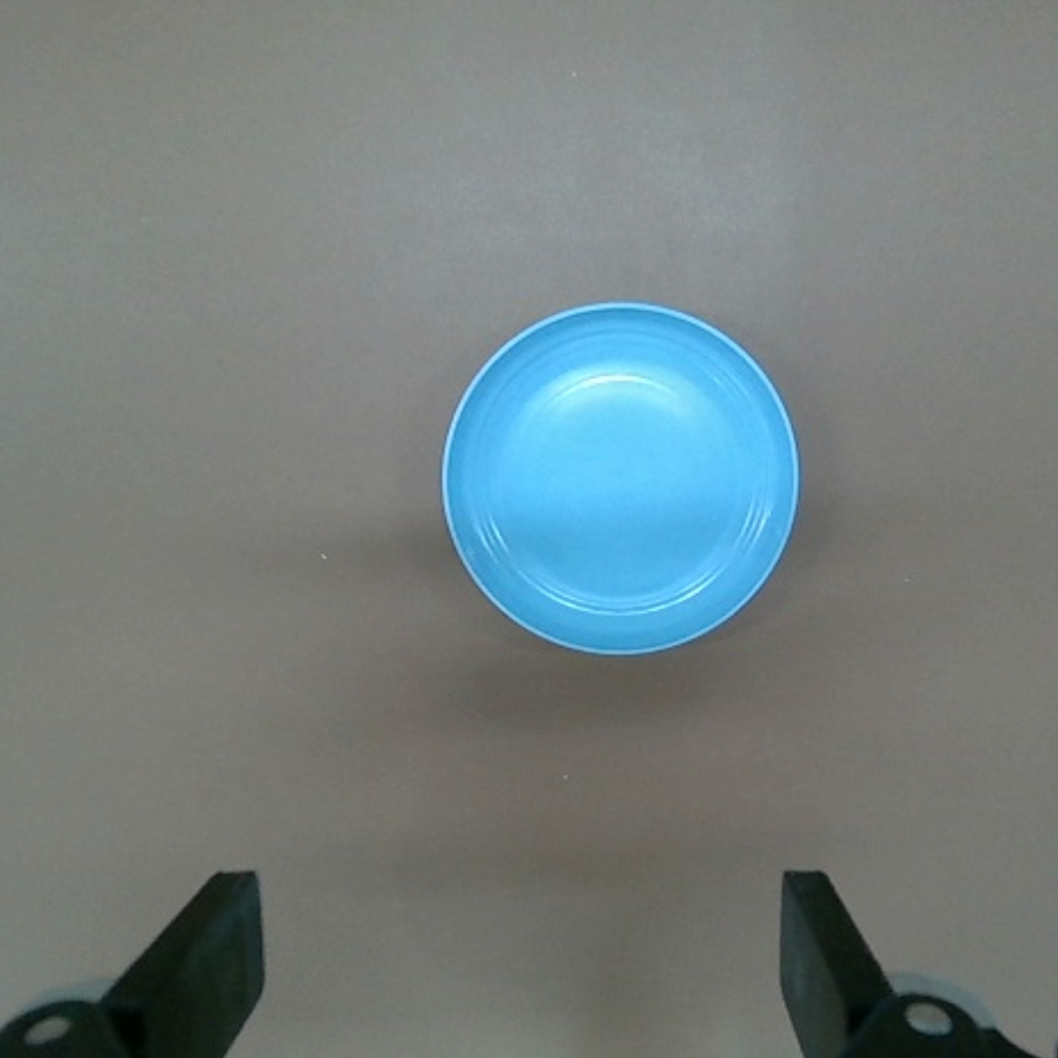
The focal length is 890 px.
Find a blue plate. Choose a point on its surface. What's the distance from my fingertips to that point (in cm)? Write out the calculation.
Where the fingertips would meet: pixel (523, 891), depth ≈ 16.4 cm
Blue plate: pixel (621, 479), depth ≈ 50.6 cm
Forward = object depth - fingertip depth = 50.6 - 16.4 = 34.2 cm
Right of the fingertips ≈ 3.4 cm
Down from the fingertips ≈ -10.6 cm
Total distance = √(forward² + right² + down²) = √(34.2² + 3.4² + (-10.6)²) = 36.0 cm
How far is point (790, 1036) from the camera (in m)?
0.595
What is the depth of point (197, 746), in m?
0.553
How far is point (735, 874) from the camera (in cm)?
57.0
